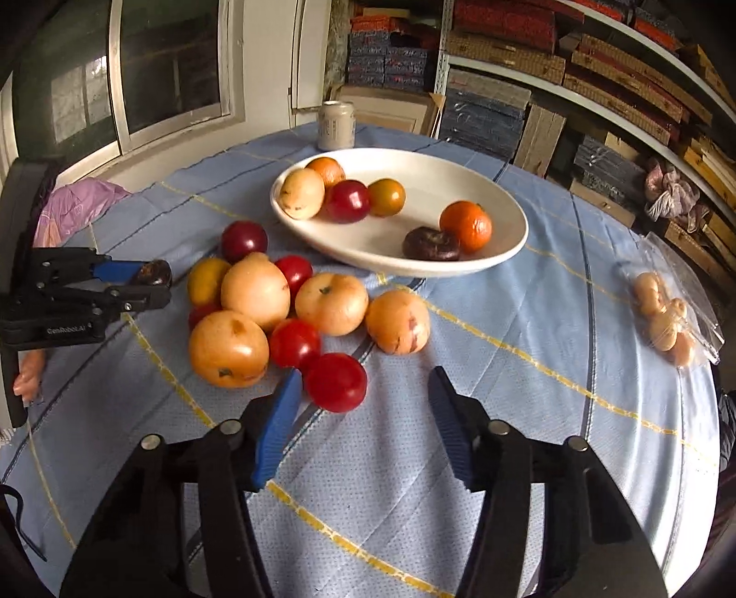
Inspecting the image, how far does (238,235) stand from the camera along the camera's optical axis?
19.8 centimetres

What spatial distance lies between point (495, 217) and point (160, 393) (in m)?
0.337

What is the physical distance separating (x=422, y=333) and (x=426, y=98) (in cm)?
133.5

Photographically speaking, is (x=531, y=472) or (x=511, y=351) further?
(x=511, y=351)

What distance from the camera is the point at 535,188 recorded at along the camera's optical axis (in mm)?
427

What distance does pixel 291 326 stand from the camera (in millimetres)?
148

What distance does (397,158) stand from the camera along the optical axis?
0.343 meters

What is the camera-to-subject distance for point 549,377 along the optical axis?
0.529 ft

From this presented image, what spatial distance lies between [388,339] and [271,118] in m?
1.498

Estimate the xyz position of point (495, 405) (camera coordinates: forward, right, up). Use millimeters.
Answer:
(148, 79, -62)

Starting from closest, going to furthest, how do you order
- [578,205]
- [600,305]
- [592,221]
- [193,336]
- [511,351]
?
[193,336], [511,351], [600,305], [592,221], [578,205]

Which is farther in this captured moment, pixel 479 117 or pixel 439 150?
pixel 479 117

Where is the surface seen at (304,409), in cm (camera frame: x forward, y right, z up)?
(14.3, -3.2, -5.8)

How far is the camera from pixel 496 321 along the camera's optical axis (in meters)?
0.195

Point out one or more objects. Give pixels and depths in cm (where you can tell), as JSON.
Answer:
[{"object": "red tomato", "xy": [336, 382], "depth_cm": 13.0}, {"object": "bowl", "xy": [482, 258]}]

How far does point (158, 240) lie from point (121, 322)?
0.119 meters

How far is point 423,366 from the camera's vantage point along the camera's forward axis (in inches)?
6.55

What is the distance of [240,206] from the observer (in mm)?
294
